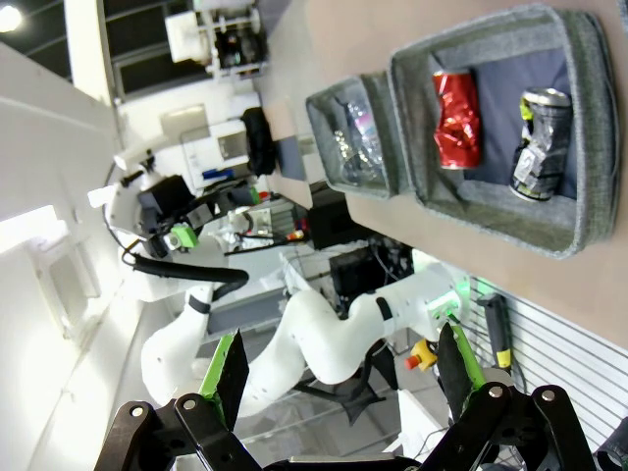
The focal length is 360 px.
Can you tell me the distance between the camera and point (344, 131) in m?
0.80

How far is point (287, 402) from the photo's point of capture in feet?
10.70

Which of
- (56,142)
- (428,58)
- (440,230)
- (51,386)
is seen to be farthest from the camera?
(56,142)

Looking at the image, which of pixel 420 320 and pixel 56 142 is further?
pixel 56 142

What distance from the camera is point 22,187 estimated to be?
1965 millimetres

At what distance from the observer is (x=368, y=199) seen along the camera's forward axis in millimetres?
850

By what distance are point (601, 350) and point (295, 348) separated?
61.4 centimetres

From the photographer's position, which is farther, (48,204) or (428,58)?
(48,204)

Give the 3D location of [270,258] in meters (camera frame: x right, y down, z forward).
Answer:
(-0.335, 0.116, 2.878)

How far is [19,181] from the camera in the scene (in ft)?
6.35

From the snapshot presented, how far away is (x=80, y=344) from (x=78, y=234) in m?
1.01

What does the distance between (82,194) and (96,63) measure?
162.3cm

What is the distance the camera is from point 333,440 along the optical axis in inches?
111.34

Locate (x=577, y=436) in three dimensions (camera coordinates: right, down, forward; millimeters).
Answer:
(72, 52, 69)

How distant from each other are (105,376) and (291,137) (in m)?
2.24

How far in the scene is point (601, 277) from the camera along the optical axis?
29.4 cm

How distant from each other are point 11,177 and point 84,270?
3.428 feet

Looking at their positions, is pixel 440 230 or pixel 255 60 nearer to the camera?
pixel 440 230

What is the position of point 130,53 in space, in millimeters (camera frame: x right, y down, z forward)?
(-2122, -2232, 3442)

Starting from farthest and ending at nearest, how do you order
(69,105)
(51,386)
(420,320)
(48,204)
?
(69,105) > (48,204) > (51,386) > (420,320)

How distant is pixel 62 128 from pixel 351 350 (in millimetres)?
3359

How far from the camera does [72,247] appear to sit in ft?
8.11

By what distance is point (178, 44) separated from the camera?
3.21 metres
